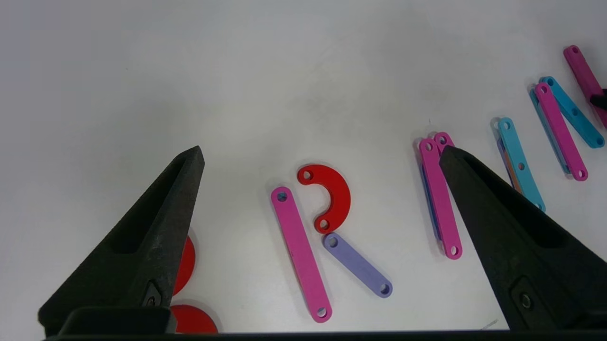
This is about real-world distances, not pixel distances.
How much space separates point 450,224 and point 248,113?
0.784ft

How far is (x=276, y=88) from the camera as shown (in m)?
0.31

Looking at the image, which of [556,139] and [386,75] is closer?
[386,75]

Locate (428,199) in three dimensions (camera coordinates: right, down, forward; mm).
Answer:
(139, 34, 330)

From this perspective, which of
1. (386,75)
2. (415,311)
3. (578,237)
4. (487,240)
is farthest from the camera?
(578,237)

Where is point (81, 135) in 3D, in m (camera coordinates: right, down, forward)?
(-0.194, -0.029, 0.268)

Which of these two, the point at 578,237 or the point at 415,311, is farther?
the point at 578,237

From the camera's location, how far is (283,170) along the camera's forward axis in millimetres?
302

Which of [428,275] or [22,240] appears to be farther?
[428,275]

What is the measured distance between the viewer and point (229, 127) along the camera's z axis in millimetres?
297

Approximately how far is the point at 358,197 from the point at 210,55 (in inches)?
8.15

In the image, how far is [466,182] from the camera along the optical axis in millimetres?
106

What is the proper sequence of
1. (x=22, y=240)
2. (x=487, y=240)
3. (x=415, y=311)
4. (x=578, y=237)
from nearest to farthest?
1. (x=487, y=240)
2. (x=22, y=240)
3. (x=415, y=311)
4. (x=578, y=237)

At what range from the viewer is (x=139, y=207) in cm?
8.8

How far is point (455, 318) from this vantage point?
1.046 ft

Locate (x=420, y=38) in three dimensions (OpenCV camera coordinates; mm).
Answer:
(143, -154, 360)

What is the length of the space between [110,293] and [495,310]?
390 mm

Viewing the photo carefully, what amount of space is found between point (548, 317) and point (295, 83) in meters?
0.28

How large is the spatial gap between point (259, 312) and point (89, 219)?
169mm

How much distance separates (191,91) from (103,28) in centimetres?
10.0

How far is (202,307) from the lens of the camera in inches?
10.55

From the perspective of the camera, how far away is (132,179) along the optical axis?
0.27 metres

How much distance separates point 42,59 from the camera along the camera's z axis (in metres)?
0.27
